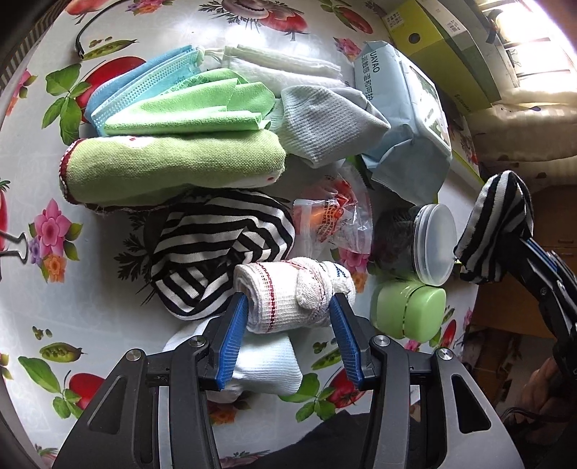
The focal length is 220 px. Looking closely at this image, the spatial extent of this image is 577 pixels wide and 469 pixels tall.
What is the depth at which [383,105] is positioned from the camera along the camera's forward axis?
15.2 cm

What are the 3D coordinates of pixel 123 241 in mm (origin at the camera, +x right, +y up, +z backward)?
(-105, 0, -114)

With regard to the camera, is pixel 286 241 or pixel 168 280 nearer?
pixel 168 280

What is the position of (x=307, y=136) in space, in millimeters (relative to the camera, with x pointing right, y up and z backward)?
(12, 64, -123)

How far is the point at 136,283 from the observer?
118 mm

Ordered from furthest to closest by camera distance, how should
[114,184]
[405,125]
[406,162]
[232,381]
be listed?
[406,162], [405,125], [232,381], [114,184]

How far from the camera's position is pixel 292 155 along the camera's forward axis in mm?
156

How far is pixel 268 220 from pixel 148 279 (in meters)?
0.087

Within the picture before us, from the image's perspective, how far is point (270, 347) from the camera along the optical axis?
11.8cm

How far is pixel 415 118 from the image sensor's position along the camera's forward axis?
0.441 ft

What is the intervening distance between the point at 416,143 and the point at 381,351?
0.519 ft

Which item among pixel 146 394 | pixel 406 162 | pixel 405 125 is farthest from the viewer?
pixel 406 162

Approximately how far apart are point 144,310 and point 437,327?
0.783 ft

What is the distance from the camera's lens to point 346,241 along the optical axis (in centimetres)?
17.0

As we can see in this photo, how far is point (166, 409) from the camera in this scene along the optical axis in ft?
0.400

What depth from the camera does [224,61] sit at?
0.116 metres

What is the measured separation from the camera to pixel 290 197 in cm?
16.0

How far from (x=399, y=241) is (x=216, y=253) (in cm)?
14.8

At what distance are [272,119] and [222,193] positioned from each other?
5.6 cm

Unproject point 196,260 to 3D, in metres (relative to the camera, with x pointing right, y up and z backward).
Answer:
(-0.051, -0.011, -0.118)

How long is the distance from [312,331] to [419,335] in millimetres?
92

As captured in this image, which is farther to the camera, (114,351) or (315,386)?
(315,386)

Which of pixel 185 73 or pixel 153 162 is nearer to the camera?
pixel 153 162
